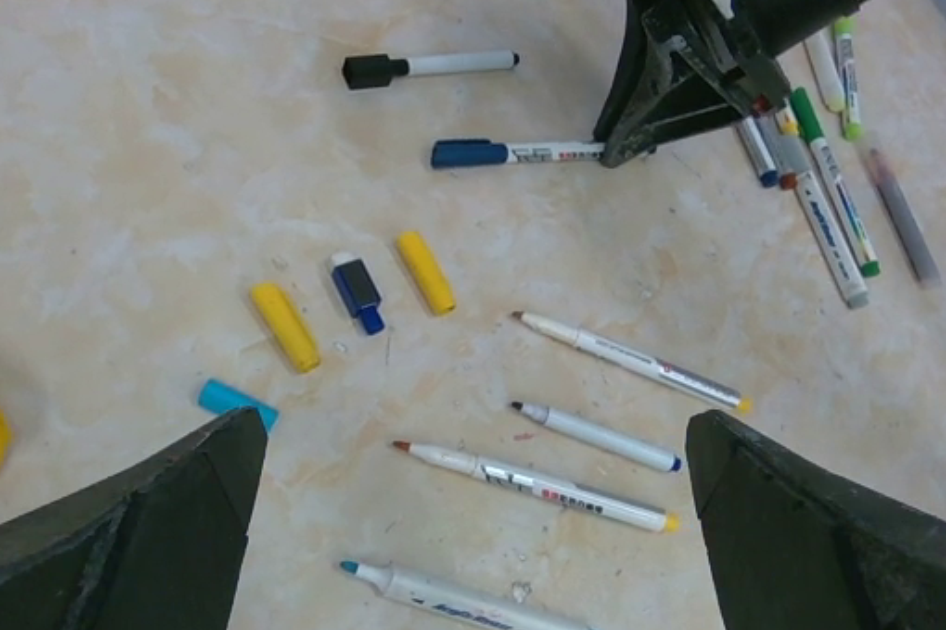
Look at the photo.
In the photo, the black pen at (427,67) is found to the left of the gripper.
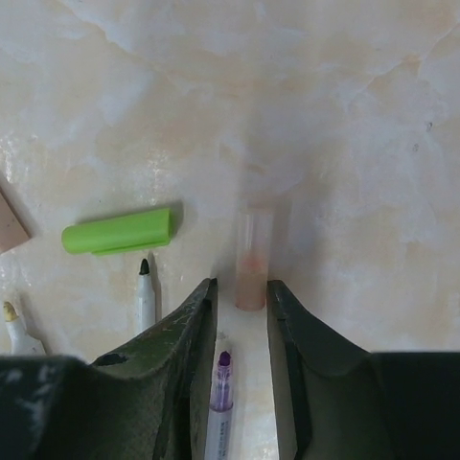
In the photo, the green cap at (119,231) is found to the left of the gripper.
